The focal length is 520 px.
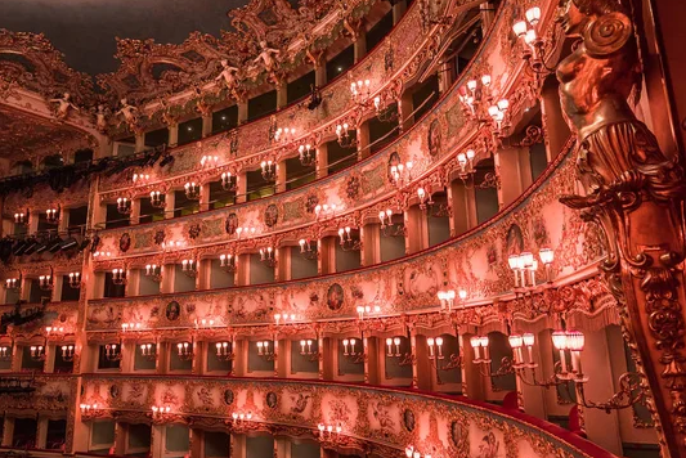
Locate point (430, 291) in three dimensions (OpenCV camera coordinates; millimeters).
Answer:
(1717, 1226, 10271)

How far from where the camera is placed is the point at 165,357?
19.1 m

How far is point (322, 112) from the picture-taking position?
639 inches

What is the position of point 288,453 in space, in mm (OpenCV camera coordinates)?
(-1624, 6731, 15607)

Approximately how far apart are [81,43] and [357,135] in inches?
436

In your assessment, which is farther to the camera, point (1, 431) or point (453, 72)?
point (1, 431)

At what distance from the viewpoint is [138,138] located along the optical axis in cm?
2227

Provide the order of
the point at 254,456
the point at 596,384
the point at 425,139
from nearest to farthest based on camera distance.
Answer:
the point at 596,384 → the point at 425,139 → the point at 254,456

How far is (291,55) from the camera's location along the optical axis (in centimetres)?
1797

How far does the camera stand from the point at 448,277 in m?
9.51

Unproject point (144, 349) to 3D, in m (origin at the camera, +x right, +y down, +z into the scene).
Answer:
(-7.67, 4.65, 20.01)

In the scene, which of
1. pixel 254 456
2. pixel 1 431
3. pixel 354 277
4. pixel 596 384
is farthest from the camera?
pixel 1 431

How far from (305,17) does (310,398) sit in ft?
38.6

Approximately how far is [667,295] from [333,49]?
16202 millimetres

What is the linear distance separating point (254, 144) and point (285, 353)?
733 centimetres

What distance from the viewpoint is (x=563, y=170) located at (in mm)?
5322

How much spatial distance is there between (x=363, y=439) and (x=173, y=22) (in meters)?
14.4

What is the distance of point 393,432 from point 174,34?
589 inches

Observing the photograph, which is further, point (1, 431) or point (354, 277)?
point (1, 431)

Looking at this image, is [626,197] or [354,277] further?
[354,277]

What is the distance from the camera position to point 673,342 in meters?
2.20

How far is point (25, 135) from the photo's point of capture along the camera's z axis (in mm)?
22545

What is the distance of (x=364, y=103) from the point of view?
1274 centimetres
